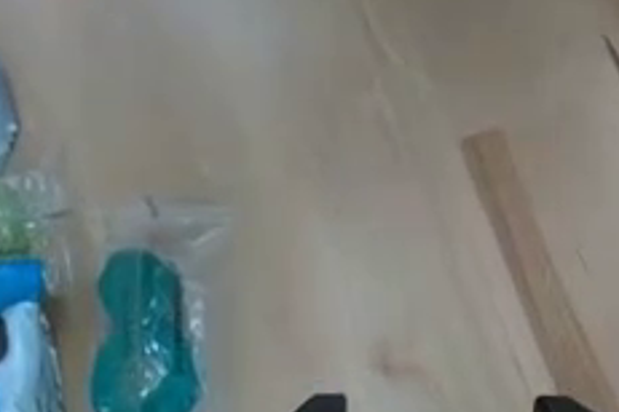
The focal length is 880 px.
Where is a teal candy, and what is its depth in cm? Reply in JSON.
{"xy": [148, 386], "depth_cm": 19.4}
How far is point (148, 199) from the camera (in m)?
0.213
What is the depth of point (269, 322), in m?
0.205
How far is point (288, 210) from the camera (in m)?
0.211
